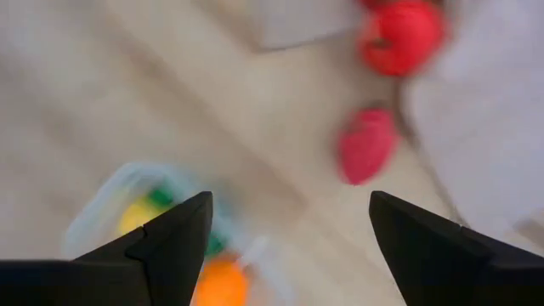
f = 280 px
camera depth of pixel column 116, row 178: 12 inches
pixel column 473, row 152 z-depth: 10 inches
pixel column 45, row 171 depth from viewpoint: 12 inches
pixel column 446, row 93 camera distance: 9 inches
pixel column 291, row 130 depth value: 11 inches
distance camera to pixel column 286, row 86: 10 inches
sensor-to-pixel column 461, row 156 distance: 10 inches
